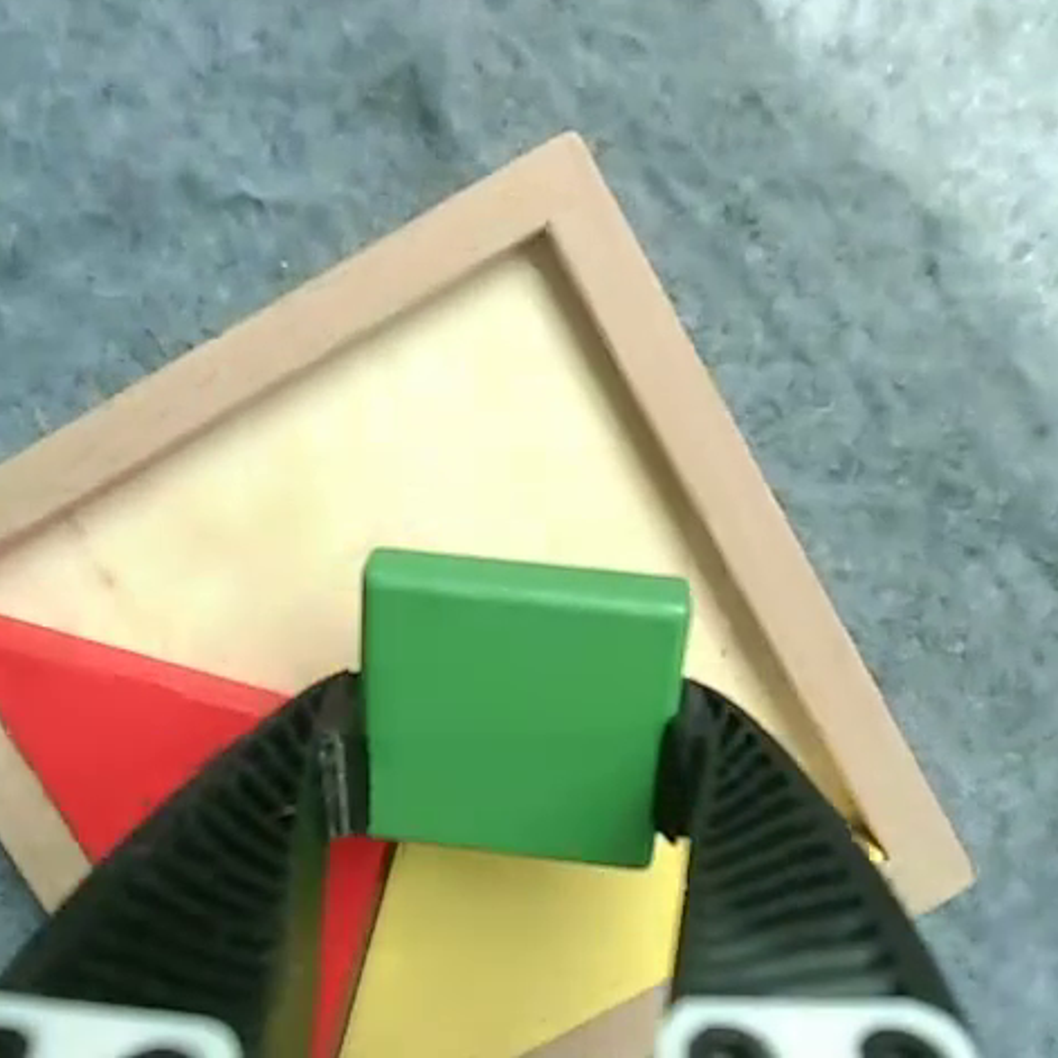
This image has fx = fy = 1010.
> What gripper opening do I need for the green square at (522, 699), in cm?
around 3.4 cm
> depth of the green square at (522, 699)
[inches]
around 4.4 in
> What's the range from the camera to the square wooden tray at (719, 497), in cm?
around 14.1 cm
